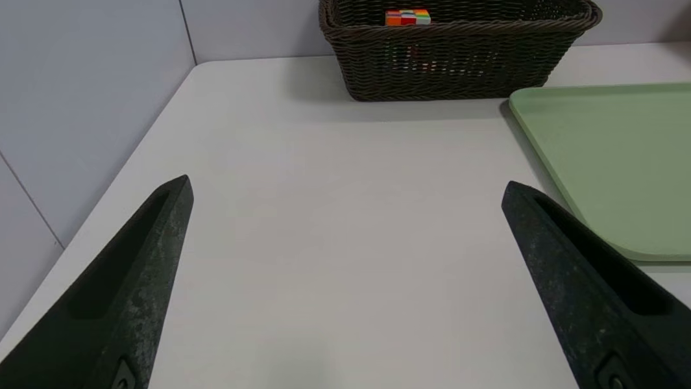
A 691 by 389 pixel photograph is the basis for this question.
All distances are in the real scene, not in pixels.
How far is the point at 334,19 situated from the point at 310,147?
0.18m

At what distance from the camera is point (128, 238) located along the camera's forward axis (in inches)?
3.54

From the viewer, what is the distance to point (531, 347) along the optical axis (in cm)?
26.3

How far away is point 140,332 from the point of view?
0.08 m

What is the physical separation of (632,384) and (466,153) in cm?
36.9

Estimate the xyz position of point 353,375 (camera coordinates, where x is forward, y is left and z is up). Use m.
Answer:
(0.251, -0.005, -0.110)

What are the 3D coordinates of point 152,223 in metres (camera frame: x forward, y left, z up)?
(0.095, 0.045, -0.007)

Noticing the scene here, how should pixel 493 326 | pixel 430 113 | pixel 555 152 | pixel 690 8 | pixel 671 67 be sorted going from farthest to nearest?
pixel 690 8 → pixel 671 67 → pixel 430 113 → pixel 555 152 → pixel 493 326

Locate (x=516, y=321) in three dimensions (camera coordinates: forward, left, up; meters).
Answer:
(0.278, -0.111, -0.083)

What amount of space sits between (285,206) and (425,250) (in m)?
0.13

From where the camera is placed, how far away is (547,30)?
1.414 ft

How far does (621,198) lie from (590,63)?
0.31m

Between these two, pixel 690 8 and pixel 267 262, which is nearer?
pixel 267 262

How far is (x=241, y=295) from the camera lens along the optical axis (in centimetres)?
29.9

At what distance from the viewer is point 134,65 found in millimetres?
469

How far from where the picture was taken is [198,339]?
27.2 centimetres

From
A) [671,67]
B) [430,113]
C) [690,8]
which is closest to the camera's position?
[430,113]

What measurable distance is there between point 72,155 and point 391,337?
31.5 cm

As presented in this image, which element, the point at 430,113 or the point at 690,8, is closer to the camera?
the point at 430,113

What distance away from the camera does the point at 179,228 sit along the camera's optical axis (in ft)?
0.35

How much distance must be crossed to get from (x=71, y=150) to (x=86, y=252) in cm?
9.5

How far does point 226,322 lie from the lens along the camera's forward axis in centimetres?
28.1

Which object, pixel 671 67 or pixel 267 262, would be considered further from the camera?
pixel 671 67
